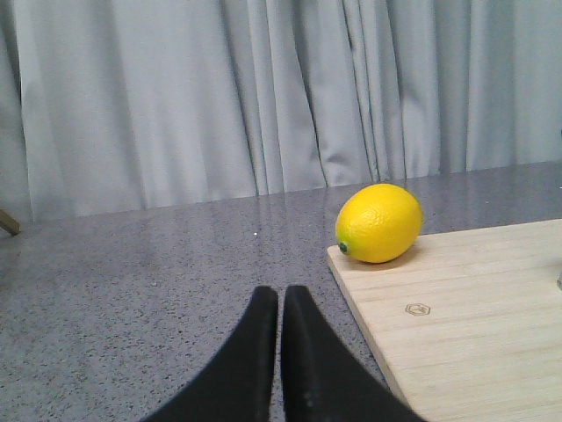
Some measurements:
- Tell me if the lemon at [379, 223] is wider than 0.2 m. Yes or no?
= No.
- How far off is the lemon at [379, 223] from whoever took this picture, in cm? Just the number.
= 35.8
